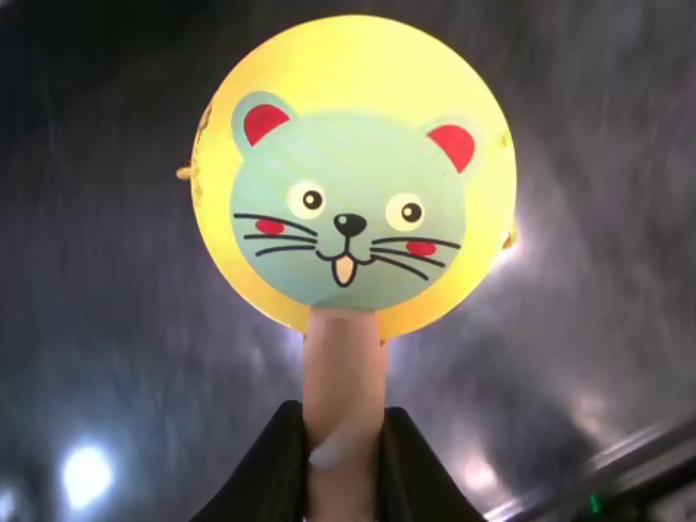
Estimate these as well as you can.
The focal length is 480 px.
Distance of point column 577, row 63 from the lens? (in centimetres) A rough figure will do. Depth: 26 centimetres.
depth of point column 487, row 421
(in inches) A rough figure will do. Estimated at 12 inches.
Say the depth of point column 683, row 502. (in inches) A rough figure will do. Somewhere near 13 inches.
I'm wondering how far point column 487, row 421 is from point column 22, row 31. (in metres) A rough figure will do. It's about 0.34 metres.
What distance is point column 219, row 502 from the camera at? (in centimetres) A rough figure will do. 6 centimetres or so.
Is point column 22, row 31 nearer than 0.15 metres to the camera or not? No.
